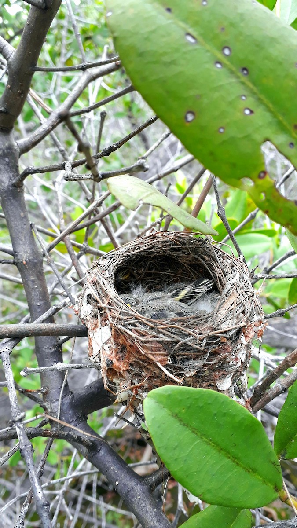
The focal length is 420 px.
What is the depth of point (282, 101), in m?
0.13
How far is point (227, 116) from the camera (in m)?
0.13
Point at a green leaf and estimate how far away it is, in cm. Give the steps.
Pixel: (213, 446)
Edge pixels: (149, 393), (275, 498)
Span in the image = √((275 - 149)² + (498 - 393)²) = 164 px
True span ≈ 6.0 cm
Distance from the camera = focal length × true span / span in the image = 420 × 6.0 / 164 = 15.4 cm
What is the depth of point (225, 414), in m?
0.16
